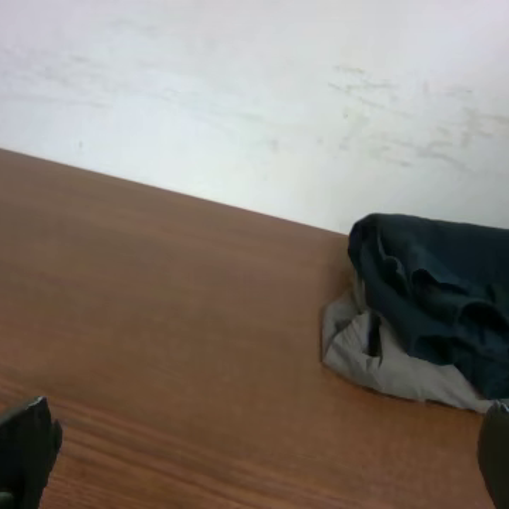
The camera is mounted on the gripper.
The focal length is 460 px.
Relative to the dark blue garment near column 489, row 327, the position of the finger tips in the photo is lower.
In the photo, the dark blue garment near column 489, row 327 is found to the right of the gripper.
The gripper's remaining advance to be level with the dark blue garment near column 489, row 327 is 0.229 m.
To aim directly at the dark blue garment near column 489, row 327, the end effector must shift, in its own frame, down.
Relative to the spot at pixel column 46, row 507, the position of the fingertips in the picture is higher.
